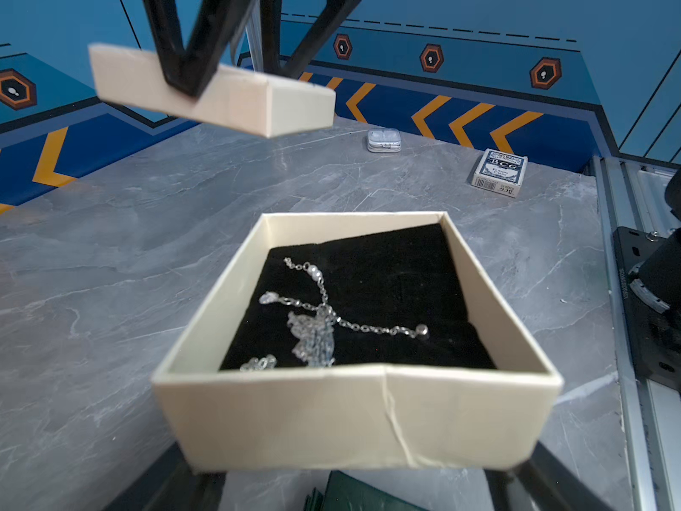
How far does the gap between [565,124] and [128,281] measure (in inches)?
26.97

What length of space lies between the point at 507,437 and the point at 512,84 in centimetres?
59.8

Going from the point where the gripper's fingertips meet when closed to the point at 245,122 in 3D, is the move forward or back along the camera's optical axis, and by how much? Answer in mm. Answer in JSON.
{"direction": "forward", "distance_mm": 29}

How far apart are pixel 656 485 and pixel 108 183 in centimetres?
67.3

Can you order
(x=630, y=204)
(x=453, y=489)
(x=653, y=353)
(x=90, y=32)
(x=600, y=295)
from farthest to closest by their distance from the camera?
1. (x=90, y=32)
2. (x=630, y=204)
3. (x=600, y=295)
4. (x=653, y=353)
5. (x=453, y=489)

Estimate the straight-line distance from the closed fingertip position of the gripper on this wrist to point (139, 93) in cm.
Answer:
15.8

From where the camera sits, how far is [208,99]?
12.8 centimetres

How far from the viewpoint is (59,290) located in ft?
1.029

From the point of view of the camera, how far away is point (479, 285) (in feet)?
0.291

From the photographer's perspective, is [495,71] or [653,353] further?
[495,71]

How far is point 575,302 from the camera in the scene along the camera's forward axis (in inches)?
11.01

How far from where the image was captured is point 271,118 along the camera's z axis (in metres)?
0.123

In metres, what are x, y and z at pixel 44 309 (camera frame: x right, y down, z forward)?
(-0.286, 0.049, 0.298)

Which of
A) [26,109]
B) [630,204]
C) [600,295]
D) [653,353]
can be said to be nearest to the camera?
[653,353]

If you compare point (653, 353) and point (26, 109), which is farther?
point (26, 109)

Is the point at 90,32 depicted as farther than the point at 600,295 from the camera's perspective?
Yes

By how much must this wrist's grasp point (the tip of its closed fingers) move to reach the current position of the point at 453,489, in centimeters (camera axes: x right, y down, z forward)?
(6.9, 9.5, 9.0)

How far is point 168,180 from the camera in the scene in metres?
0.454

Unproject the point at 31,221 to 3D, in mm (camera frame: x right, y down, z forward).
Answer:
(-398, -42, 395)

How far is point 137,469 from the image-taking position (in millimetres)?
204

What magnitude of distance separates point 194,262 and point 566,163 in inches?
24.94

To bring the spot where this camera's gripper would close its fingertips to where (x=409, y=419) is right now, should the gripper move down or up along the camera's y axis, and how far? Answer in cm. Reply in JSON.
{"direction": "up", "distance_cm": 1.7}

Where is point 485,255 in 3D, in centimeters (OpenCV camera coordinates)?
(17.2, 0.0, 32.8)

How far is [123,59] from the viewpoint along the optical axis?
0.131m

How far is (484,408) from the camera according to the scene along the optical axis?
0.183 ft

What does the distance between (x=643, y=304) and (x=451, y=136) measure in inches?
17.06

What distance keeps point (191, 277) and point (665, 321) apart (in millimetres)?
470
